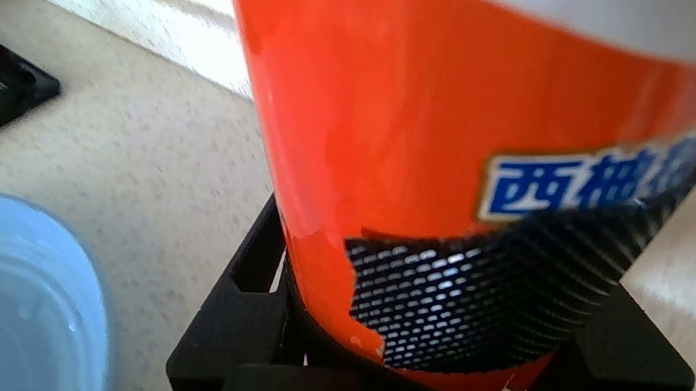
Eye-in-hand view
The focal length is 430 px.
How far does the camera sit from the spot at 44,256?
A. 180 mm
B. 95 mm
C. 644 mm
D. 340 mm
A. 180 mm
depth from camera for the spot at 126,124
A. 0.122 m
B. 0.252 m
B. 0.252 m
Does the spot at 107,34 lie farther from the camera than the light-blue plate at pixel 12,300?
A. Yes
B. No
A. Yes
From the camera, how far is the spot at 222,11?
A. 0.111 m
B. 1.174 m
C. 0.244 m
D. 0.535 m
C. 0.244 m
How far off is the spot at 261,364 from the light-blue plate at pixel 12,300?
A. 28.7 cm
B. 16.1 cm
B. 16.1 cm
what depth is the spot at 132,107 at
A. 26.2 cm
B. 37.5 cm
A. 26.2 cm
